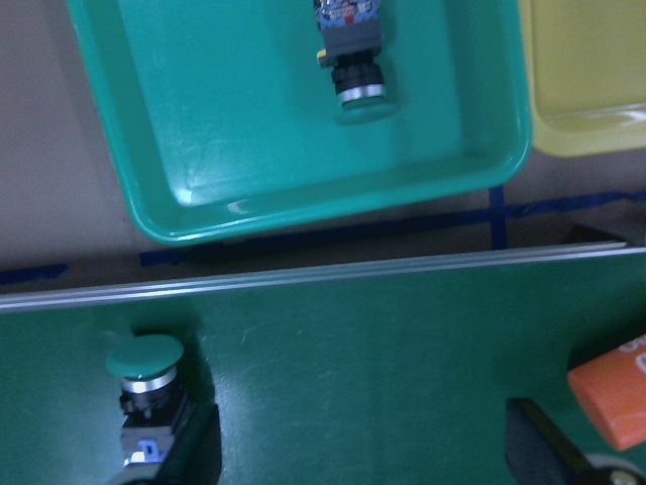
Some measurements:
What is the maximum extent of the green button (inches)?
roughly 1.6 inches

